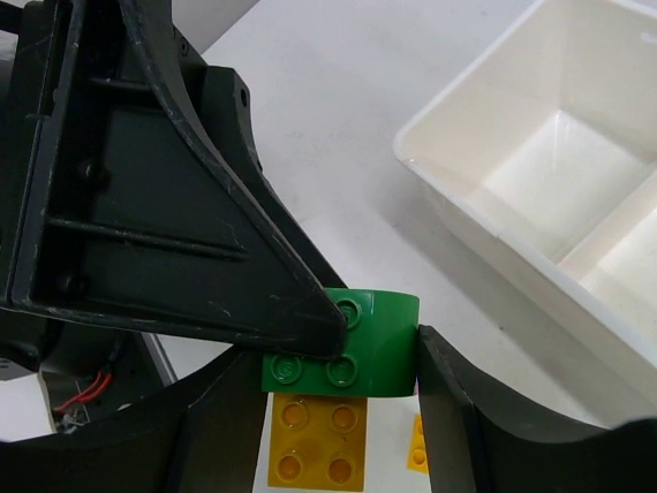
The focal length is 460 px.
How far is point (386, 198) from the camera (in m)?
0.359
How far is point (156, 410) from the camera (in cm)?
8.3
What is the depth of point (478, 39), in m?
0.381
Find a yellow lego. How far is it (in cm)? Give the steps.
Pixel: (317, 431)
Edges: (271, 440), (364, 444)
Size in the image = √((364 - 271)² + (444 - 440)²) = 93 px
Actual size ≈ 2.8 cm
Depth = focal length · actual size / size in the image = 460 · 2.8 / 93 = 13.8 cm
